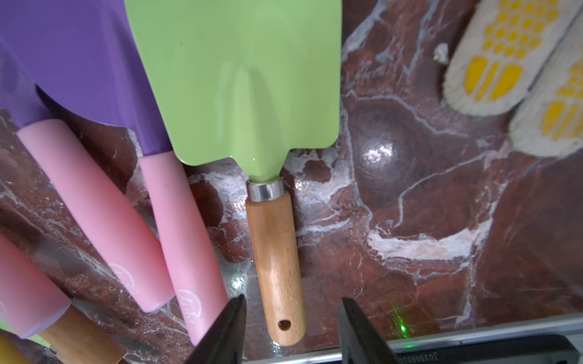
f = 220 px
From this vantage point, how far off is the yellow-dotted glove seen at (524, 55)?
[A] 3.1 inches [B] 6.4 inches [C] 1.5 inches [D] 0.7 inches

[A]

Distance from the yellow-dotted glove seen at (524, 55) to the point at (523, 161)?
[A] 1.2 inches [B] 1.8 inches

[B]

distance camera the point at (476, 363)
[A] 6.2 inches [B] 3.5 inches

[A]

